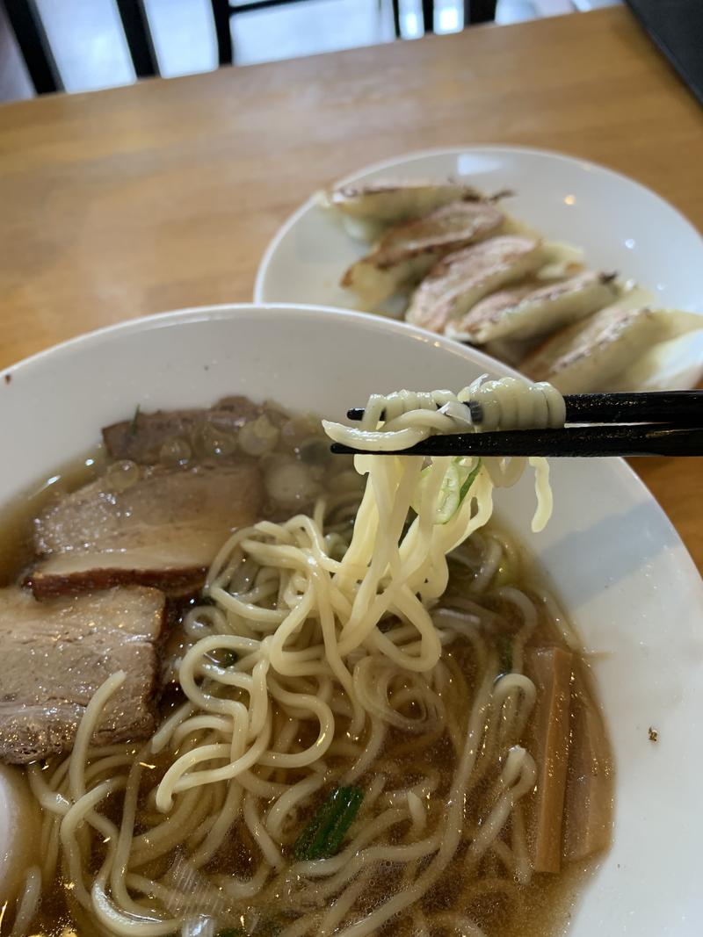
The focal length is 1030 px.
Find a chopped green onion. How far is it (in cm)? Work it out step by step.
Pixel: (328, 825)
Edge pixels: (300, 861), (357, 787)
Size in the image = sqrt((357 - 300)^2 + (861 - 787)^2) = 93 px
Physical size: about 2.2 cm
Depth = focal length * physical size / size in the image = 1030 * 2.2 / 93 = 24.4 cm
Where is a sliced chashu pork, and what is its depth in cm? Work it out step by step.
Pixel: (143, 529)
Edge pixels: (29, 574), (262, 492)
Size in the image = sqrt((262 - 29)^2 + (574 - 492)^2) = 247 px
Physical size: about 7.0 cm
Depth = focal length * physical size / size in the image = 1030 * 7.0 / 247 = 29.2 cm
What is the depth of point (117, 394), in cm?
29.4
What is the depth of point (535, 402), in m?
0.22
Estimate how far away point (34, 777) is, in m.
0.25
